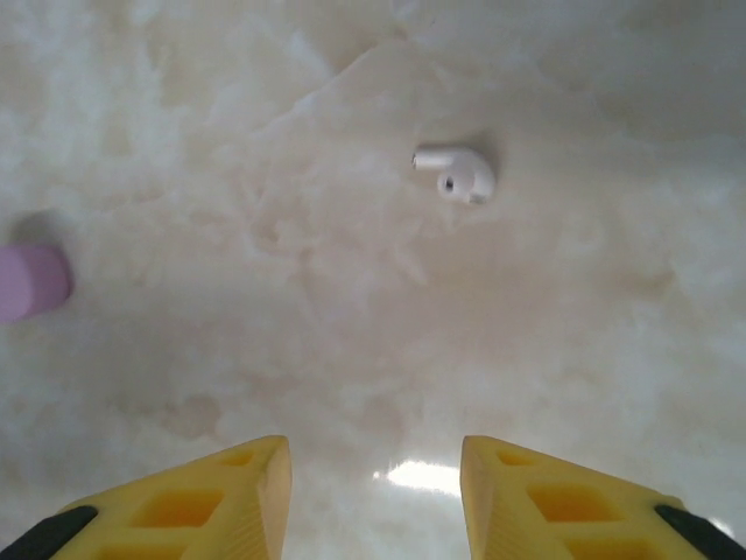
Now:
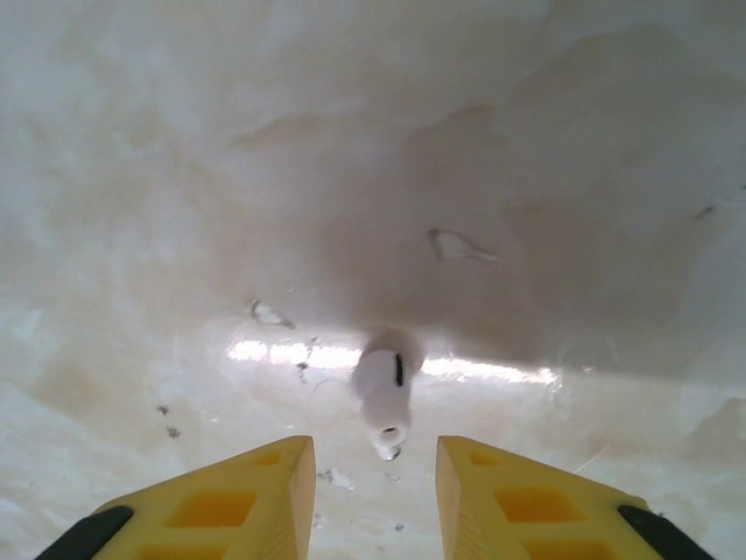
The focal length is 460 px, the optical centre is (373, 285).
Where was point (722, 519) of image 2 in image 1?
out of view
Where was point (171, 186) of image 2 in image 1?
[330, 533]
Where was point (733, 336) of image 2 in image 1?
out of view
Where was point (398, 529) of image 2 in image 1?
out of view
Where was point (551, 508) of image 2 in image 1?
on the gripper
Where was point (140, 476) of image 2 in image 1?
out of view
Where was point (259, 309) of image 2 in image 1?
out of view
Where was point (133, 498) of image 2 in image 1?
on the gripper
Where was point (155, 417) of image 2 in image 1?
out of view
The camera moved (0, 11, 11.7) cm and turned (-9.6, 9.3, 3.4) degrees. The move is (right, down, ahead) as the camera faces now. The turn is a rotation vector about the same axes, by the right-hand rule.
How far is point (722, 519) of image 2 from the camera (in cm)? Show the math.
Same point in image 1: out of view, so can't triangulate
Depth by eye: about 11.5 cm
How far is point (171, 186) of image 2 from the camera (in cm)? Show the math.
Same point in image 1: (330, 533)
Lens distortion: small
With the camera's turn undone = (330, 533) rotated by (9.6, -9.3, -3.4) degrees = (271, 450)
Disparity in y = 450 - 186 = 264 px
Pixels from centre = 450 - 285 = 165 px
Depth = (focal length * move down - pixels from centre * move ahead) / disparity = (460 * 11 - 165 * 11.7) / 264 = (5060 - 1930.5) / 264 = 3129.5 / 264 = 11.9 cm
